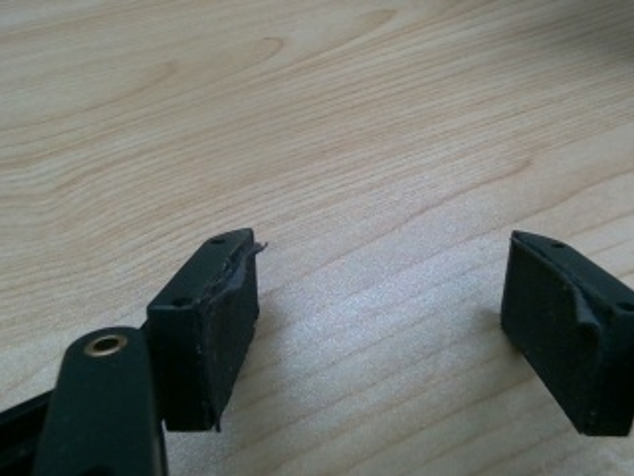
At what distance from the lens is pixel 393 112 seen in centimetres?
14.5

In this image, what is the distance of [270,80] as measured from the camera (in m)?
0.156

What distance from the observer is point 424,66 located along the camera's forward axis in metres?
0.158

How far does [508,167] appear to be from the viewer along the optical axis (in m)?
0.130

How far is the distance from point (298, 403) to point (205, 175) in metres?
0.073

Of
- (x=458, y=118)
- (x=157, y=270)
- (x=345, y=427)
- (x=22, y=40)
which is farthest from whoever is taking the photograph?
(x=22, y=40)

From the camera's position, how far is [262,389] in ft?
0.317

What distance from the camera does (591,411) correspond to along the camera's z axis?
0.060 meters

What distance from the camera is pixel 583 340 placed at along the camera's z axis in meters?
0.061

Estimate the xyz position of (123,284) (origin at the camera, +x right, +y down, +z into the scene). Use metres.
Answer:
(-0.050, 0.012, 0.113)

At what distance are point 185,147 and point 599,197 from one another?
0.128 metres

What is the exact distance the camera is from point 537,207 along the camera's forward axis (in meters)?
0.121

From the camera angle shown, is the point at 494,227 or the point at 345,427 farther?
the point at 494,227

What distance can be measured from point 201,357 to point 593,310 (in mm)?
59

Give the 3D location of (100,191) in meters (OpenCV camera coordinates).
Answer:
(-0.064, -0.014, 0.130)

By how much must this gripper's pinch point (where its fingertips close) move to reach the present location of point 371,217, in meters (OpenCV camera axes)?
(0.000, -0.012, 0.009)

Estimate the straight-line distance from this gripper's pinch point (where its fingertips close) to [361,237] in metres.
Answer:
0.010

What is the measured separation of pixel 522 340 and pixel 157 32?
0.569 feet

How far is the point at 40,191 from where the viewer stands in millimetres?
131

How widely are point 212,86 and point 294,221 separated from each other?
0.068 m

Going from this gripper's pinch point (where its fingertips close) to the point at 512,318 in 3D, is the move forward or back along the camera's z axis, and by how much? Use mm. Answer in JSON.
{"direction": "back", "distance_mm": 19}

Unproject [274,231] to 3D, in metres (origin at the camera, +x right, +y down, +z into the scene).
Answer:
(-0.012, -0.002, 0.120)

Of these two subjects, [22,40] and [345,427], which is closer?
[345,427]

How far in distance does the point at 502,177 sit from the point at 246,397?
9.5 cm

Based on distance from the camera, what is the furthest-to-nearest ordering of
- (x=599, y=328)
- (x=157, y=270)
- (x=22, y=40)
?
(x=22, y=40)
(x=157, y=270)
(x=599, y=328)

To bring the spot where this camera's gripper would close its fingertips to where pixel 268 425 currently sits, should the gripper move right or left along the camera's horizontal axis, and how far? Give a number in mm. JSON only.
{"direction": "left", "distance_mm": 26}

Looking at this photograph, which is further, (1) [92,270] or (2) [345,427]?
(1) [92,270]
